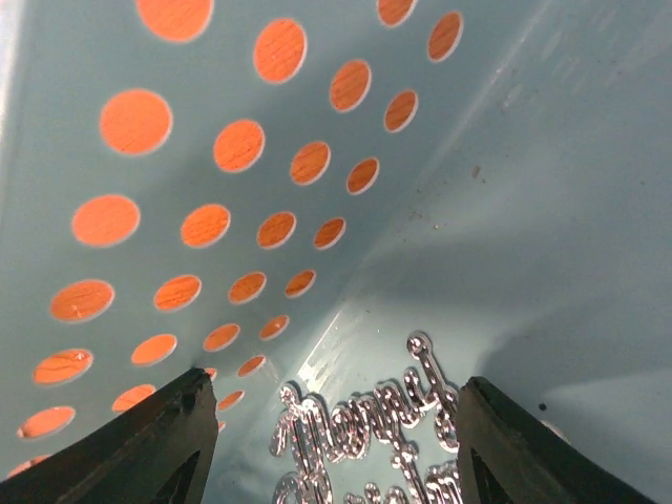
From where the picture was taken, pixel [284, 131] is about 7 cm away.
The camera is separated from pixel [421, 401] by 10 cm.
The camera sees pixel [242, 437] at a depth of 14 cm.
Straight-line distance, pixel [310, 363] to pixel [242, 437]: 4 cm.
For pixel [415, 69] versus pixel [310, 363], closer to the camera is pixel [415, 69].
